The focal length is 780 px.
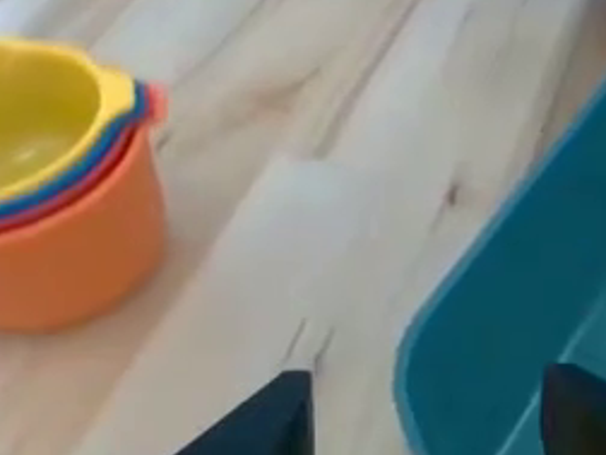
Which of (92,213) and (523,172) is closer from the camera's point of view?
(92,213)

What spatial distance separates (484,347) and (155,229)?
0.418 feet

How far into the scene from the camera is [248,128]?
0.33 meters

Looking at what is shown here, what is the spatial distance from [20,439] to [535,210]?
6.45 inches

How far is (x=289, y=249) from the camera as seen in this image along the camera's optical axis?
0.28 m

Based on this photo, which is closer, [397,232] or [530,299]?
[530,299]

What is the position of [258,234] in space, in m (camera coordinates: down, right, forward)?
(0.003, -0.016, 0.286)

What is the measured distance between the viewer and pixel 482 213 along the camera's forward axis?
285mm

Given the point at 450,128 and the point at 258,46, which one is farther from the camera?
the point at 258,46

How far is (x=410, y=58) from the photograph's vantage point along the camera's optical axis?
0.35 metres

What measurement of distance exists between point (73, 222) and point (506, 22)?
0.23 meters

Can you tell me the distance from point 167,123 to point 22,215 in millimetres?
118

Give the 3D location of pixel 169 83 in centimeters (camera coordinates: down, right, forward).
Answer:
(-6.3, -5.8, 35.1)

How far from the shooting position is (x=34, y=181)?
224mm

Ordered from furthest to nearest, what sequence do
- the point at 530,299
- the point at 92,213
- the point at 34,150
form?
1. the point at 34,150
2. the point at 92,213
3. the point at 530,299

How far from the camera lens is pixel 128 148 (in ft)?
0.78

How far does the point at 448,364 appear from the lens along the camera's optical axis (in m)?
0.17

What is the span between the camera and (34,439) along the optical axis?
235 millimetres

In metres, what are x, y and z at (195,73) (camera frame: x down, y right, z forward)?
(-0.068, -0.047, 0.355)

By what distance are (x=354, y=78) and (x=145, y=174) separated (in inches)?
5.09

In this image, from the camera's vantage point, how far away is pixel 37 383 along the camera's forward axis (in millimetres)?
249

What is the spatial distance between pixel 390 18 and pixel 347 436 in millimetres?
221

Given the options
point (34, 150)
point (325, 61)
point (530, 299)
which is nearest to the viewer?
point (530, 299)
